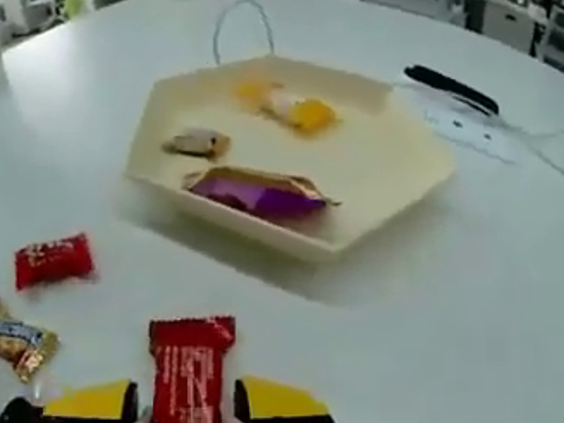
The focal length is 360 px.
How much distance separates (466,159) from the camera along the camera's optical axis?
0.275 metres

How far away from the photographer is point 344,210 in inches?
8.05

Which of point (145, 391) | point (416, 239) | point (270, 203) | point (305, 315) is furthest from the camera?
point (416, 239)

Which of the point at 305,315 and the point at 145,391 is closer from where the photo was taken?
the point at 145,391

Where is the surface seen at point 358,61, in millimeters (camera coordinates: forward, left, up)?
(412, -101, 179)

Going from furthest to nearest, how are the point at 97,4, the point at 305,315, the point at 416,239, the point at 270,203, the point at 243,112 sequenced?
the point at 97,4, the point at 243,112, the point at 416,239, the point at 270,203, the point at 305,315

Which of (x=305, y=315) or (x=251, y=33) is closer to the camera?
(x=305, y=315)

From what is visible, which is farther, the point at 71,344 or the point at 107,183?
the point at 107,183

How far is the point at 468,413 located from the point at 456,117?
278 millimetres

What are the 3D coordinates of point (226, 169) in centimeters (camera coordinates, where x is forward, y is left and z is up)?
(18.9, 2.9, 2.2)

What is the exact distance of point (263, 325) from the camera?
0.156 m

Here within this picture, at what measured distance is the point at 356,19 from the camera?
58.8 cm

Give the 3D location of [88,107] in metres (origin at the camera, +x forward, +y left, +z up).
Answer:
(0.291, 0.174, 0.099)

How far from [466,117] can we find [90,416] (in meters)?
0.381

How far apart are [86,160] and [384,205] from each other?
0.201 metres

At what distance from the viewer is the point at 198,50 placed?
40.4 centimetres

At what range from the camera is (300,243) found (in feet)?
0.519

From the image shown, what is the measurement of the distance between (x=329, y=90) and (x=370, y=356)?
0.218 metres

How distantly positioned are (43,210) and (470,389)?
10.14 inches

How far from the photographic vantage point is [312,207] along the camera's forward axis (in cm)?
18.4

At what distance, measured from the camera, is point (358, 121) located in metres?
0.280

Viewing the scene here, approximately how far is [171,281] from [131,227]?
0.147 feet

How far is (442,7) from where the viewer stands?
1310 millimetres
